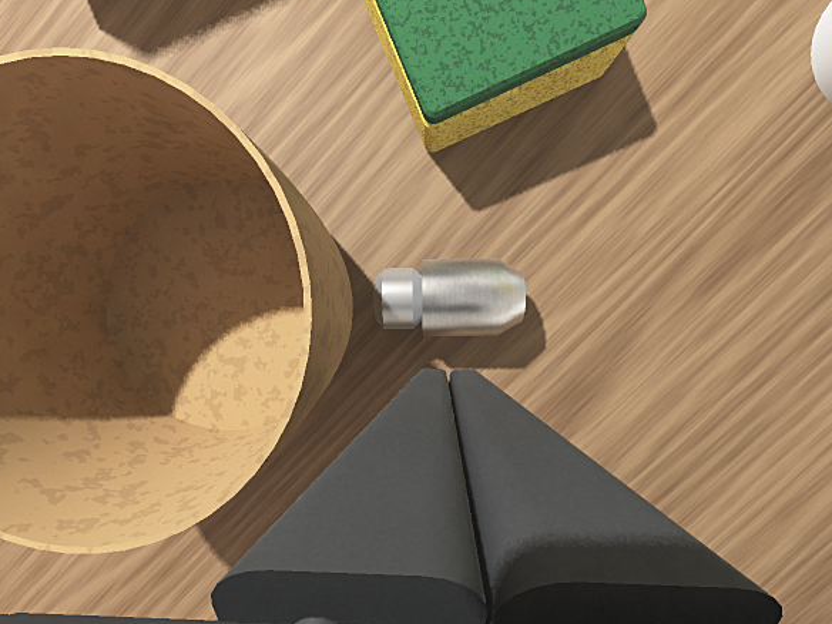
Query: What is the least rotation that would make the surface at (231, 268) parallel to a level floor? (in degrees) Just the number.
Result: 0
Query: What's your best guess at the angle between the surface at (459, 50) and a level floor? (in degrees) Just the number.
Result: 0
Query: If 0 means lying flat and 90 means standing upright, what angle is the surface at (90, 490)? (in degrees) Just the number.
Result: 88
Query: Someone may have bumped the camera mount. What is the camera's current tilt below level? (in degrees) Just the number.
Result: 88
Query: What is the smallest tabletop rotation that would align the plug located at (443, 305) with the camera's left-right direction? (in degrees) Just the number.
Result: 1
